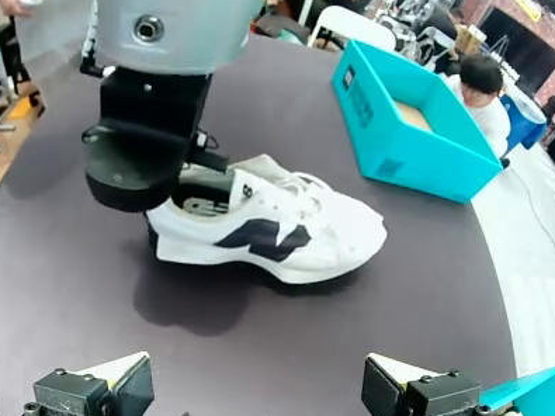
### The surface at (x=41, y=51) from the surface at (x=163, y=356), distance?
Close to 923 mm.

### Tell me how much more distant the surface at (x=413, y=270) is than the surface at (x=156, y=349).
Roughly 164 mm farther from the camera.

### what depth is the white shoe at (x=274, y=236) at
The white shoe at (x=274, y=236) sits about 304 mm away.

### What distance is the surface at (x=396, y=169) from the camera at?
That's 516 mm.

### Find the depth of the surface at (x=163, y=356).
278 mm or so.

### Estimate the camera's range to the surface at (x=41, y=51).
About 582 mm from the camera.

